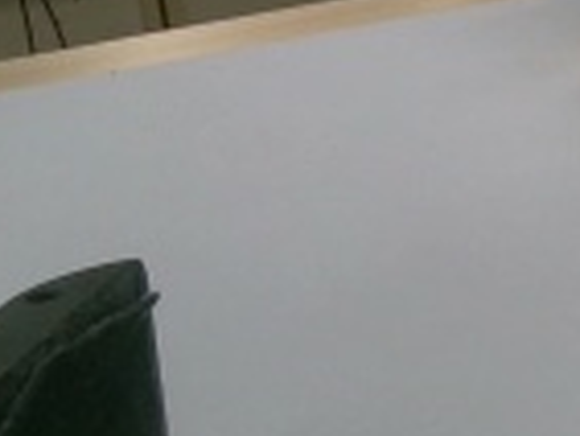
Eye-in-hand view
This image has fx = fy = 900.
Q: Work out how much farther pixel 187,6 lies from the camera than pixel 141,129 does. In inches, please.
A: Pixel 187,6 is farther from the camera than pixel 141,129 by 47 in.
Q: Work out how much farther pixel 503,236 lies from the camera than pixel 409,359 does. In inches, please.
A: Pixel 503,236 is farther from the camera than pixel 409,359 by 2 in.
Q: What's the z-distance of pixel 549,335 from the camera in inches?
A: Along the camera's viewing axis, pixel 549,335 is 10 in out.
